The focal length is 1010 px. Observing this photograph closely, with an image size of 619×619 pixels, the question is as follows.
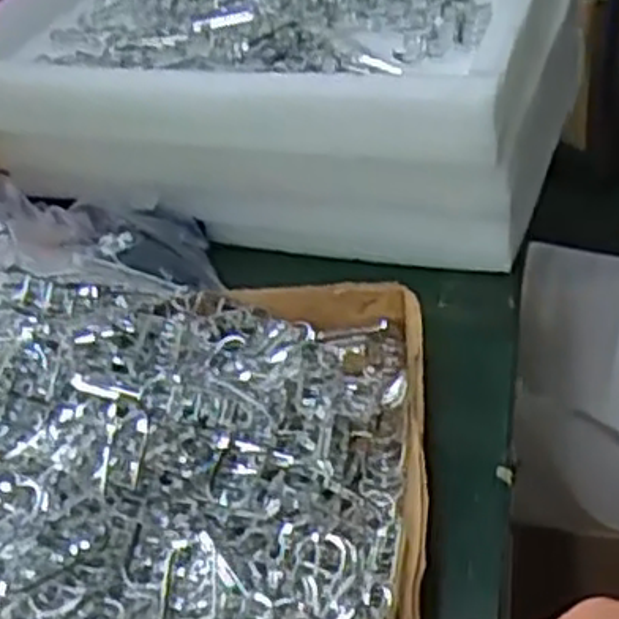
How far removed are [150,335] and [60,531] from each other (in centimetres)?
16.0

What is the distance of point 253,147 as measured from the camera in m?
0.617

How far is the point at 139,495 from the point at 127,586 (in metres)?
0.058

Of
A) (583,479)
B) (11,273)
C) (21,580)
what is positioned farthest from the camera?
(583,479)

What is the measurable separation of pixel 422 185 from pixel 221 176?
0.419ft

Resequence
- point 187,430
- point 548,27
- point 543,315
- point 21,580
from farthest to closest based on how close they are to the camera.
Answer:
point 543,315 > point 548,27 > point 187,430 > point 21,580

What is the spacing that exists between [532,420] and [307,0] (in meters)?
0.503

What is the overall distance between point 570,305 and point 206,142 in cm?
68.9

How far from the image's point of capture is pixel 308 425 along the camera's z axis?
497 millimetres

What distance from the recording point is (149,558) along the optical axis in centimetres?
39.2

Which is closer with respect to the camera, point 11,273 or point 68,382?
point 68,382

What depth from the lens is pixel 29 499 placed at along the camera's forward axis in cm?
40.4

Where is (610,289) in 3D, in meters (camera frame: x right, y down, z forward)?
(0.365, -0.024, 1.202)

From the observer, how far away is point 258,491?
1.469ft

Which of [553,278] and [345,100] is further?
[553,278]

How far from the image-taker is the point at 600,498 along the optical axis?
0.916 m

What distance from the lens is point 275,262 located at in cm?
70.1

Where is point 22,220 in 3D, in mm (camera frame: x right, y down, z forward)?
(-183, -56, 661)

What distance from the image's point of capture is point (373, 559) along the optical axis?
17.22 inches

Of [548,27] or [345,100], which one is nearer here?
[345,100]

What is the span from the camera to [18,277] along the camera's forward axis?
0.565 meters

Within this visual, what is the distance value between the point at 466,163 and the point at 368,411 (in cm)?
16.0

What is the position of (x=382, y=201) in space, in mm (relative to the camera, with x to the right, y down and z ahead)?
(47, -68, 637)
